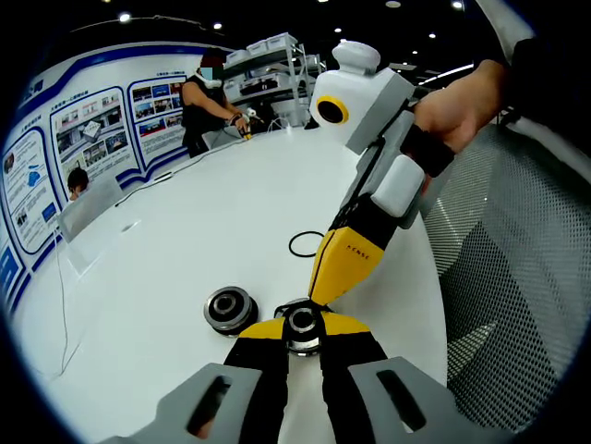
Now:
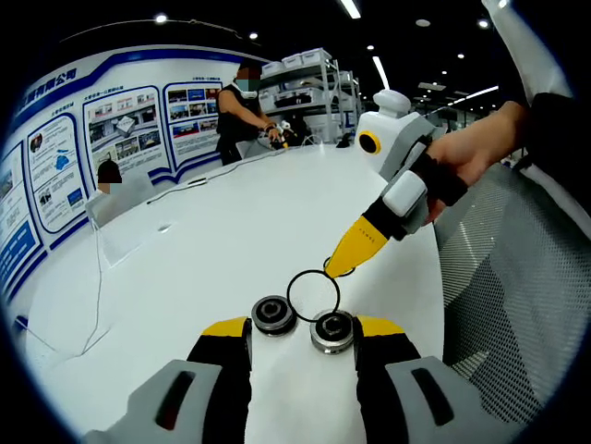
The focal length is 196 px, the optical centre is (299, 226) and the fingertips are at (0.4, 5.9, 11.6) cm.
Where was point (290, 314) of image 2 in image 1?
[247, 309]
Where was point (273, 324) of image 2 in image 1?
[228, 322]
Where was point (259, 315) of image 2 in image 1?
[211, 312]
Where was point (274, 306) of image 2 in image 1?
[228, 300]
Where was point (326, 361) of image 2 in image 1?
[300, 364]
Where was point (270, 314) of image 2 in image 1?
[224, 310]
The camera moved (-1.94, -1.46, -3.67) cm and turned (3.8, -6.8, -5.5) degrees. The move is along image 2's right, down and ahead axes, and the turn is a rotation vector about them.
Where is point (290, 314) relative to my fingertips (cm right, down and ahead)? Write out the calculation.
In image 1: (247, 309)
Lens distortion: too large to triangulate
Estimated depth ≈ 17.1 cm
Right of the camera ≈ -0.8 cm
Down from the camera ≈ 8.2 cm
Offset = (right, down, depth) - fingertips = (-0.8, 8.2, 17.1) - (0.4, 5.9, 11.6) = (-1.2, 2.3, 5.5) cm
Would the fingertips close on that exact spot? no
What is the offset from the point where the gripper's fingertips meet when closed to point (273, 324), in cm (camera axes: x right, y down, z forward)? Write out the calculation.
In image 1: (228, 322)
Lens distortion: too large to triangulate
Estimated depth ≈ 16.2 cm
Right of the camera ≈ -2.3 cm
Down from the camera ≈ 8.9 cm
Offset = (right, down, depth) - fingertips = (-2.3, 8.9, 16.2) - (0.4, 5.9, 11.6) = (-2.7, 3.0, 4.6) cm
Would the fingertips close on that exact spot? no
